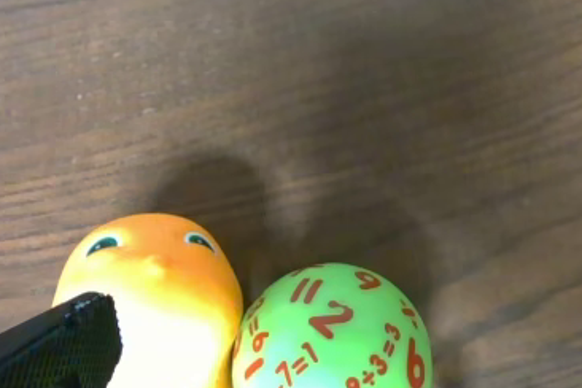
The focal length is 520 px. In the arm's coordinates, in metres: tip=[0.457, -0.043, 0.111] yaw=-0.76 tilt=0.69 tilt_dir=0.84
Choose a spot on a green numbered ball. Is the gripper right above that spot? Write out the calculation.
Green numbered ball: at (331, 345)
Spot straight below the gripper: (361, 323)
Offset right in the picture ≈ -0.008 m
Offset up in the picture ≈ -0.006 m
Picture right, in the arm's axes = (cos(yaw), sin(yaw)) = (cos(-0.76), sin(-0.76)) = (0.725, -0.689)
Picture up, in the arm's axes = (-sin(yaw), cos(yaw)) = (0.689, 0.725)
Move = offset right · picture right + offset up · picture up = -0.008 · (0.725, -0.689) + (-0.006) · (0.689, 0.725) = (-0.010, 0.001) m
New position = tip + move = (0.457, -0.043) + (-0.010, 0.001) = (0.447, -0.042) m
Length of the move = √((-0.010)² + 0.001²) = 0.010 m
Lined up (within 0.02 m)? 0.010 < 0.02, so yes
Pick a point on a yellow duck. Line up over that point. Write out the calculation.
Yellow duck: at (150, 259)
Spot straight below the gripper: (361, 323)
Offset right in the picture ≈ -0.064 m
Offset up in the picture ≈ 0.018 m
Picture right, in the arm's axes = (cos(yaw), sin(yaw)) = (cos(-0.76), sin(-0.76)) = (0.725, -0.689)
Picture up, in the arm's axes = (-sin(yaw), cos(yaw)) = (0.689, 0.725)
Move = offset right · picture right + offset up · picture up = -0.064 · (0.725, -0.689) + 0.018 · (0.689, 0.725) = (-0.034, 0.057) m
New position = tip + move = (0.457, -0.043) + (-0.034, 0.057) = (0.423, 0.014) m
Length of the move = √((-0.034)² + 0.057²) = 0.066 m
Lined up before moving (within 0.02 m)? 0.066 ≥ 0.02, so no
